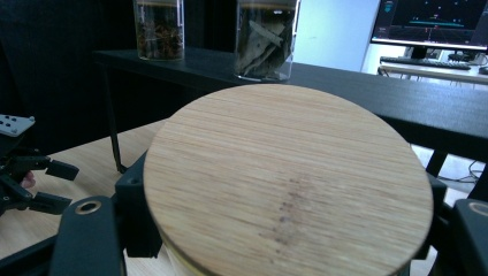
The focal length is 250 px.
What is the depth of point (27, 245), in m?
0.313
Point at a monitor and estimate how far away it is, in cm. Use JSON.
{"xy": [432, 20], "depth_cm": 146.6}
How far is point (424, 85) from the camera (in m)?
0.293
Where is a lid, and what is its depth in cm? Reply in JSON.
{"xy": [288, 177], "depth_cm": 6.7}
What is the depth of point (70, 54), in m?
1.110
